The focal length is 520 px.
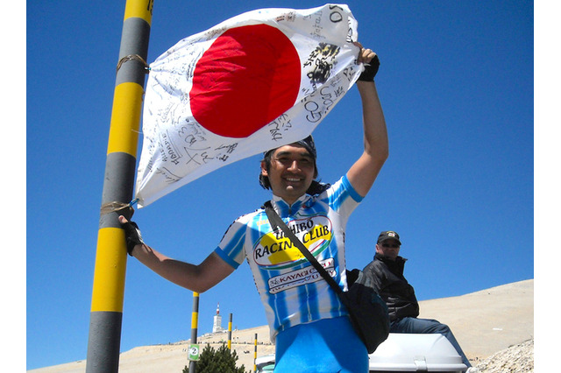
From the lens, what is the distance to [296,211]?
2.81 m

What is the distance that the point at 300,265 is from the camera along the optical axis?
8.28 feet

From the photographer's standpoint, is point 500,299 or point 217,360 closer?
point 217,360

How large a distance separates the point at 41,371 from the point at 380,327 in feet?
233

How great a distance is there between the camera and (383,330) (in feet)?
8.14

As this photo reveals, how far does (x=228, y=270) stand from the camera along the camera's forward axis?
2873mm

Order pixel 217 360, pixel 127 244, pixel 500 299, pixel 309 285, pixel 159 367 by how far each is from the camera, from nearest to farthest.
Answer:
1. pixel 309 285
2. pixel 127 244
3. pixel 217 360
4. pixel 159 367
5. pixel 500 299

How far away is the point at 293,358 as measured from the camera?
2375mm

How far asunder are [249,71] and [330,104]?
0.53 meters

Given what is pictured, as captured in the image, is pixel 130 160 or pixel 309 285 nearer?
pixel 309 285

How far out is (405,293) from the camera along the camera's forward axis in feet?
20.7

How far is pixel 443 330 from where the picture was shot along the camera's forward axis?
5.88 meters

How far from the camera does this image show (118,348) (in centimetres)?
287

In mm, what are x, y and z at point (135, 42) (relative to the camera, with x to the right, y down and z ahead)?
(-951, -946, 3385)

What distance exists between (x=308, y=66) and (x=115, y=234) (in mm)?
1503

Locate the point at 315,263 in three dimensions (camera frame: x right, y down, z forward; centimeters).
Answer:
(17, 37, 249)

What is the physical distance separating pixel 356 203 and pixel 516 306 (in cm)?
5134

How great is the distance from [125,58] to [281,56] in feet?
3.36

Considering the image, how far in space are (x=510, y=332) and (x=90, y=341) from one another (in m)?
39.8

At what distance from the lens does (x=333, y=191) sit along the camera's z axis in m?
2.82

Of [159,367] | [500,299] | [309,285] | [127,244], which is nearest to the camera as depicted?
[309,285]

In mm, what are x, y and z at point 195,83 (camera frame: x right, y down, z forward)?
(-521, -628, 3148)

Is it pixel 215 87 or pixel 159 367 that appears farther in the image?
pixel 159 367
